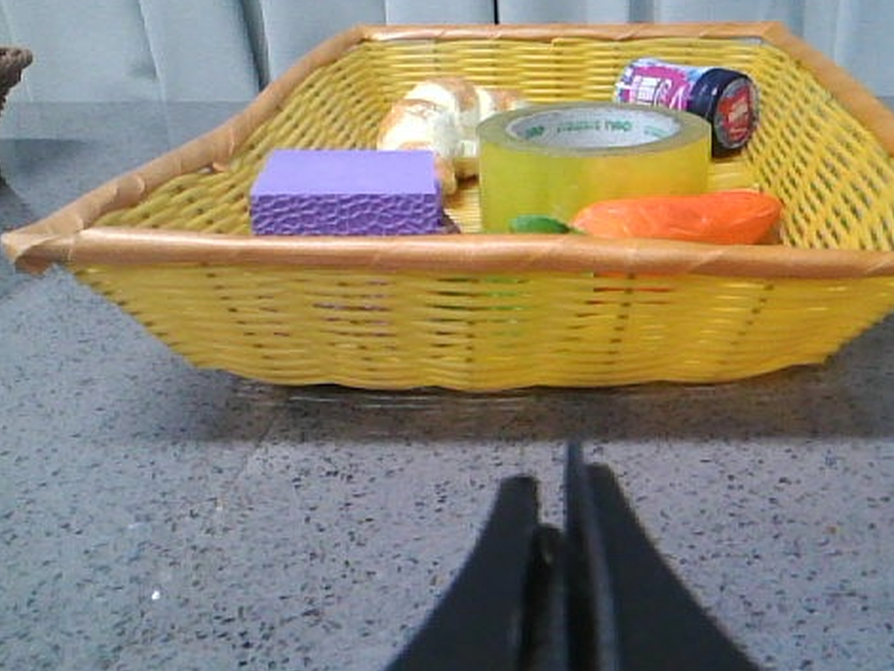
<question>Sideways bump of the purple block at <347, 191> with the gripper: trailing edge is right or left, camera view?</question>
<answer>Right</answer>
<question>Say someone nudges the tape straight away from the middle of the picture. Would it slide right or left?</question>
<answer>Right</answer>
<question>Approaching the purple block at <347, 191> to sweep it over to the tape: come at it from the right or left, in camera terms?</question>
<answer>Left</answer>
